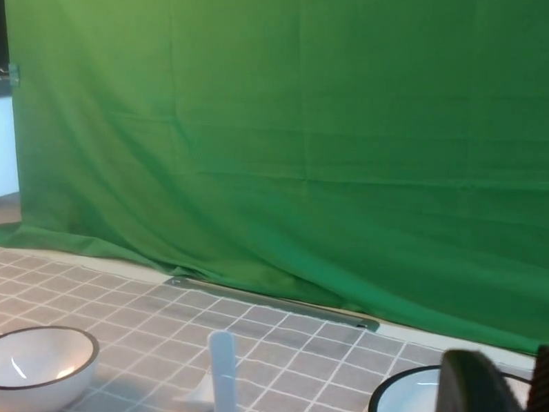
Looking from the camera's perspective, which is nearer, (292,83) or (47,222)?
(292,83)

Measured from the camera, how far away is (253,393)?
0.601m

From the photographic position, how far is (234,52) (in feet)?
2.518

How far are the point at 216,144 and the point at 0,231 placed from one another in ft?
1.388

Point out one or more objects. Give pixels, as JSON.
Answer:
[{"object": "spoon", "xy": [222, 386]}]

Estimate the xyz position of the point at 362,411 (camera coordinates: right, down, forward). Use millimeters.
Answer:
(82, 193, 579)

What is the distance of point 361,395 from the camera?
0.605 metres

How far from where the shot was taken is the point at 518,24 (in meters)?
0.621

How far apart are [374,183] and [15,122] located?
0.567 m

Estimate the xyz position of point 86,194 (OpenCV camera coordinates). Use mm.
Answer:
(-275, -16, 921)

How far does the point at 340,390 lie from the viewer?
612 millimetres

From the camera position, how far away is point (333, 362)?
2.173 ft

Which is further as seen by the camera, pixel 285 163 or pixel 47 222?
pixel 47 222

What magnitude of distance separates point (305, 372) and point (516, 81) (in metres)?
0.364

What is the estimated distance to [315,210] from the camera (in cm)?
76.4

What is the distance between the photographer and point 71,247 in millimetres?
938

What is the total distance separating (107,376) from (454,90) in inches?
18.13

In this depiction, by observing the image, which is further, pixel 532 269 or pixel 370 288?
pixel 370 288
